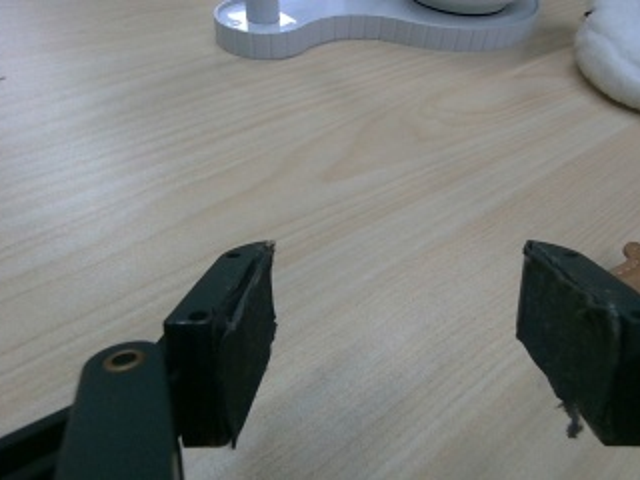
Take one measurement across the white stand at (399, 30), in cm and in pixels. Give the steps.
Physical span ~ 21.3 cm
Edge pixels: (217, 30), (531, 30)
Span in pixels = 531 - 217 = 314 px
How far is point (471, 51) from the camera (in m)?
0.29
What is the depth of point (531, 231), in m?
0.18
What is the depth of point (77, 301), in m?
0.14
